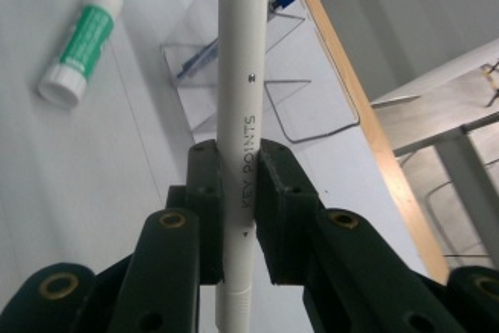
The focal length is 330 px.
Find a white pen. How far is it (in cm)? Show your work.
Location: (240, 119)
Opposite edges: (218, 149), (258, 149)
Apparent size = 258 - 218 = 40 px
Actual size ≈ 1.1 cm
Depth = focal length · actual size / apparent size = 330 · 1.1 / 40 = 9.1 cm
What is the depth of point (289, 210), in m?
0.074
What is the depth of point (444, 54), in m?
1.427
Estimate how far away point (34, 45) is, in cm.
21.8
